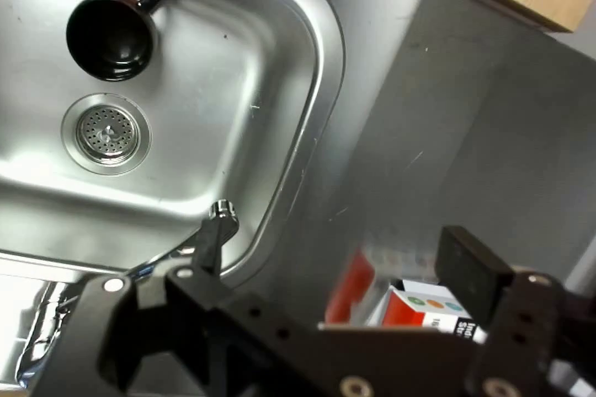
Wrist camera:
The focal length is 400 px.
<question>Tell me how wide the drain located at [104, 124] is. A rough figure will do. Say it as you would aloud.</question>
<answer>twelve centimetres</answer>
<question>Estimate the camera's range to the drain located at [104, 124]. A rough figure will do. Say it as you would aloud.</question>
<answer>fifty-six centimetres</answer>
